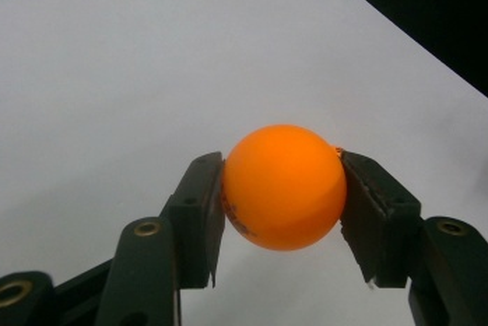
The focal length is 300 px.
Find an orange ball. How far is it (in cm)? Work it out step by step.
Position in the image: (283, 174)
Edge pixels: (284, 125), (284, 249)
Size in the image = 249 − 125 = 124 px
True size ≈ 3.2 cm
Depth = focal length × true size / size in the image = 300 × 3.2 / 124 = 7.7 cm
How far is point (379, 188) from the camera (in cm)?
7.3
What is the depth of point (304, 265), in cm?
20.8
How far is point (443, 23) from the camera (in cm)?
69.0
